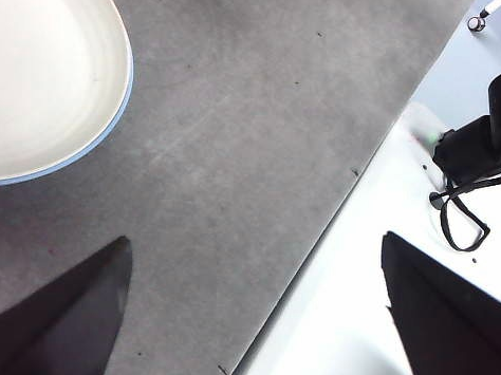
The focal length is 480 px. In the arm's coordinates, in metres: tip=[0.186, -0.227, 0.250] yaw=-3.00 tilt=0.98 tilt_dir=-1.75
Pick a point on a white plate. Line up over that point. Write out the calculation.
White plate: pixel (23, 60)
Going straight down, the gripper lands at: (105, 356)
Error right in the image ≈ -0.088 m
Error up in the image ≈ 0.175 m
Image right, in the arm's axes = (cos(yaw), sin(yaw)) = (cos(-3.00), sin(-3.00)) = (-0.990, -0.141)
Image up, in the arm's axes = (-sin(yaw), cos(yaw)) = (0.141, -0.990)
Move = error right × image right + error up × image up = -0.088 × (-0.990, -0.141) + 0.175 × (0.141, -0.990) = (0.112, -0.161) m
Target = tip + move = (0.186, -0.227) + (0.112, -0.161) = (0.298, -0.388) m
Distance to move = √(0.112² + (-0.161)²) = 0.196 m
Lined up before the move (within 0.02 m)? 0.196 ≥ 0.02, so no
